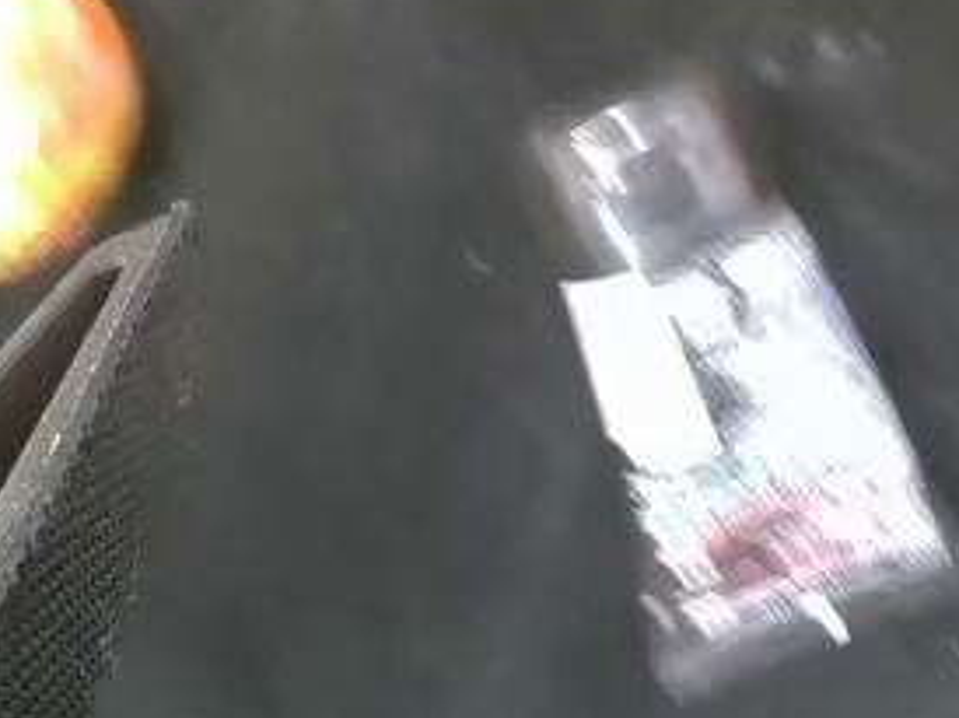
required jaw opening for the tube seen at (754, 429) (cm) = 5.4
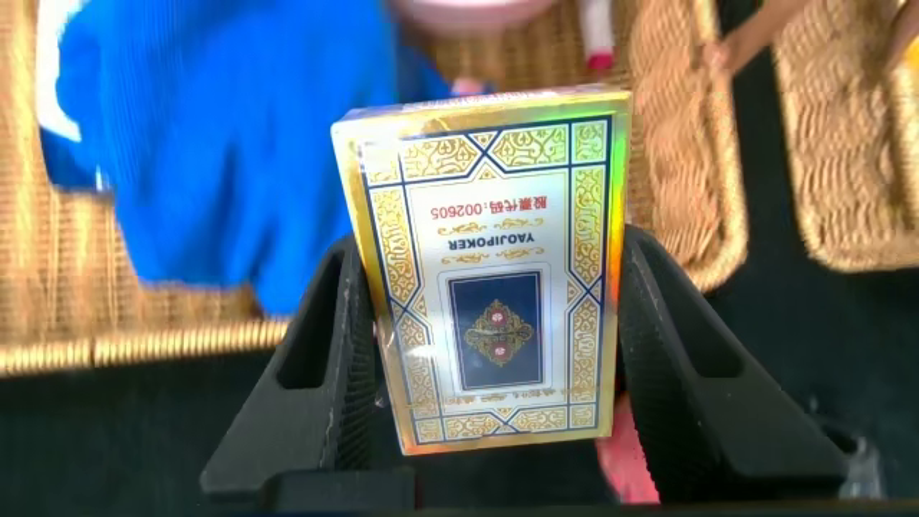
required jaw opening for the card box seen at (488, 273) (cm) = 5.5
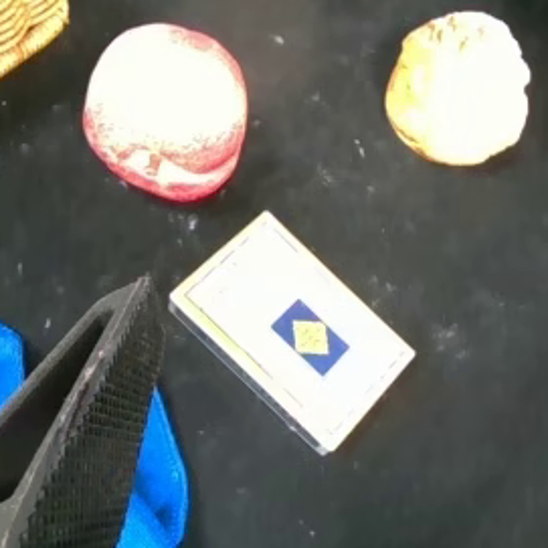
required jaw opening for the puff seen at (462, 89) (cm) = 7.3
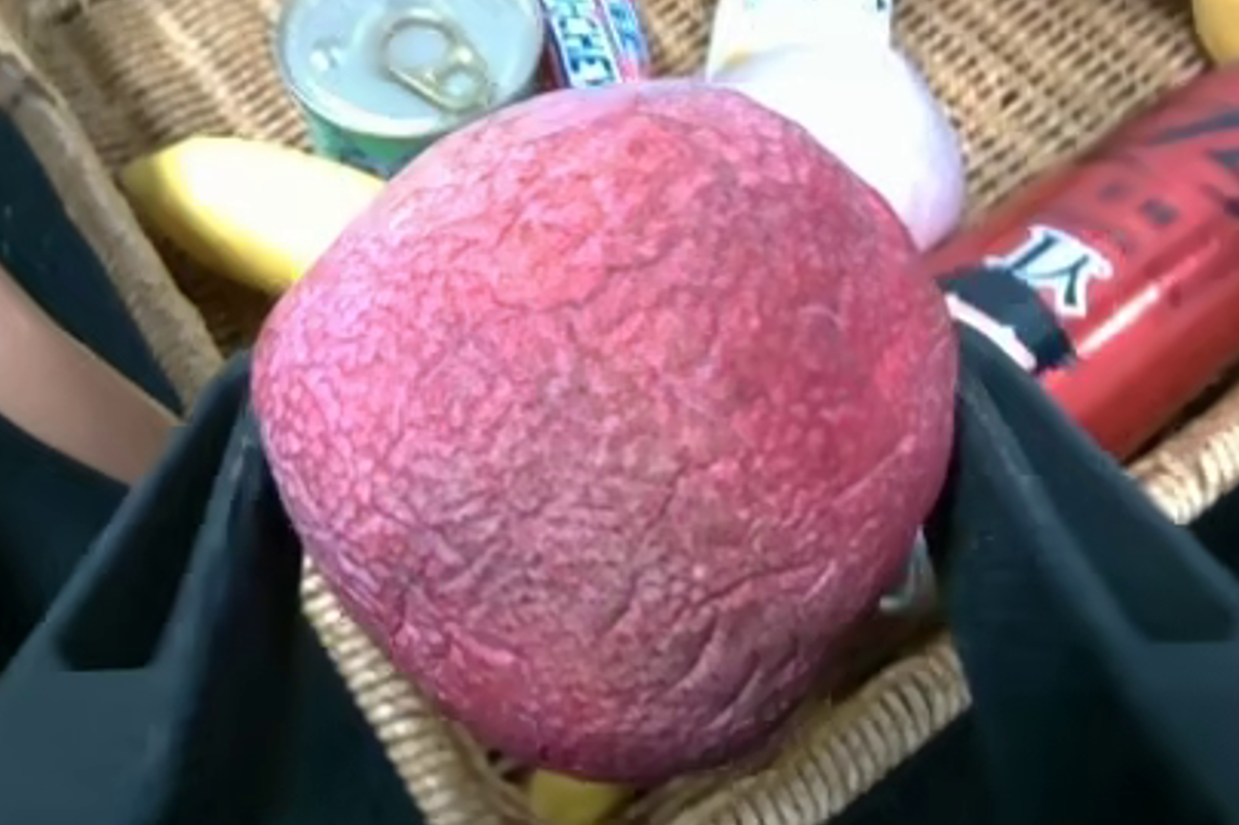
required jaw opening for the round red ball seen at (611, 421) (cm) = 5.8
